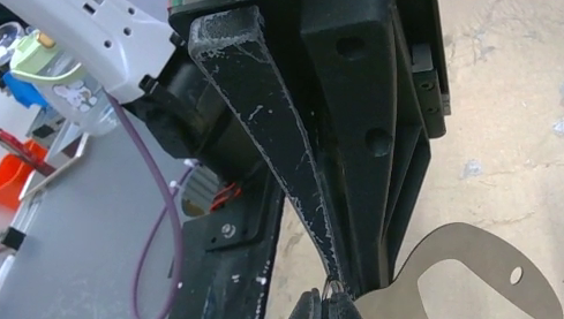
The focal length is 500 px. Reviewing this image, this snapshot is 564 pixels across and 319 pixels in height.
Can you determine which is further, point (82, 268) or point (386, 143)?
point (82, 268)

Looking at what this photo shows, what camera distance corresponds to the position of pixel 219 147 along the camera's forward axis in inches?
19.14

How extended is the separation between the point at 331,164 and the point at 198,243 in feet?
1.218

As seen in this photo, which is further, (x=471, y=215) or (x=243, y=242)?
(x=243, y=242)

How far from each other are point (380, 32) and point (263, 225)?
35.9 centimetres

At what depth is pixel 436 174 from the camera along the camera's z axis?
0.377 meters

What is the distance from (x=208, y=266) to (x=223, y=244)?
26mm

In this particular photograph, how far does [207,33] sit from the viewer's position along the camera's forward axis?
0.135m

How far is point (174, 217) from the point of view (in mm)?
552

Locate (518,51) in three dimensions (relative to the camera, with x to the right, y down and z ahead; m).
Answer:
(0.194, -0.089, 0.398)

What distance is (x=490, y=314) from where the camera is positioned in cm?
28.8

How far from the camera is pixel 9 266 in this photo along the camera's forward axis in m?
0.767

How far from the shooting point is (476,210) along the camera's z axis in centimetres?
33.7

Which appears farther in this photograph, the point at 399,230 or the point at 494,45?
the point at 494,45

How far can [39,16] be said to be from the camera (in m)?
0.384

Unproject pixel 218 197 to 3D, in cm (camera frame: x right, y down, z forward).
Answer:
(-6.4, 4.0, 52.5)

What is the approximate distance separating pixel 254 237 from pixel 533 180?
0.244 meters
